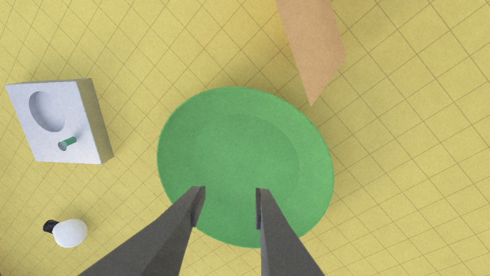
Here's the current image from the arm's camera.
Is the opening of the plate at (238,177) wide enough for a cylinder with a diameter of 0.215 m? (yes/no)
No

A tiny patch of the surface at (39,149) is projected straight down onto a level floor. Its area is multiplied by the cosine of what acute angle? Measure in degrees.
0

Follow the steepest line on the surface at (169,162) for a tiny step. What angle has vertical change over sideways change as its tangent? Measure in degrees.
37

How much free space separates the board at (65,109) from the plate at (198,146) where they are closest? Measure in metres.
0.061

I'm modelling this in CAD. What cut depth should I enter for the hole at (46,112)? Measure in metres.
0.006

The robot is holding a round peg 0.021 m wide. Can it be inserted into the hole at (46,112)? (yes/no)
Yes

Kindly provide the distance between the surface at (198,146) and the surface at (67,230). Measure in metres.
0.188

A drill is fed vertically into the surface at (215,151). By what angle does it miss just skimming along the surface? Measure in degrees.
90

